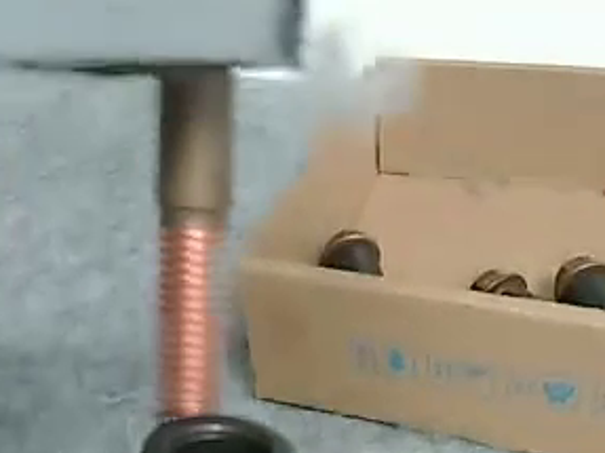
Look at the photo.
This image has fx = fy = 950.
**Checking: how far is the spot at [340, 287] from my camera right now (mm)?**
258mm.

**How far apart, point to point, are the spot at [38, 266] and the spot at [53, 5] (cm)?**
30.4cm.

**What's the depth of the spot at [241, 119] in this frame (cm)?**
46.9cm.

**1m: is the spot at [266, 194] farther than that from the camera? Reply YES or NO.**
NO.

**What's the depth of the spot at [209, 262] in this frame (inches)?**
5.3in.

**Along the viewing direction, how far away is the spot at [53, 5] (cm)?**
7.8cm.

